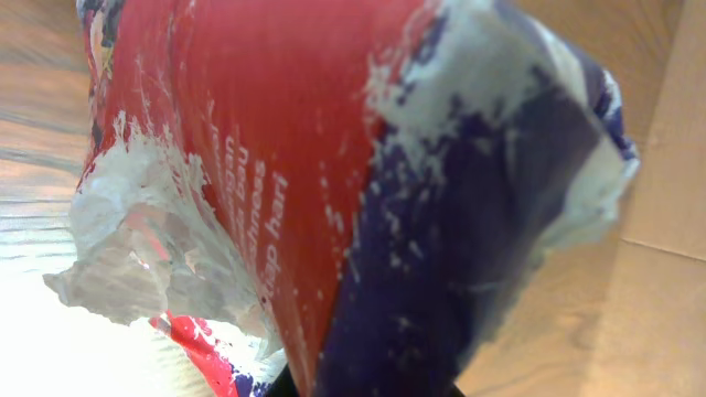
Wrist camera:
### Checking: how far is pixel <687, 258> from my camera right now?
Roughly 0.466 meters.

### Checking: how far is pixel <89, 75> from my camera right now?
Roughly 0.147 meters.

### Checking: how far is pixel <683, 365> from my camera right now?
Roughly 0.460 meters.

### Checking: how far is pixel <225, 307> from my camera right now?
Roughly 0.098 meters.

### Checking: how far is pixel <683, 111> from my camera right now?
Roughly 0.481 meters.

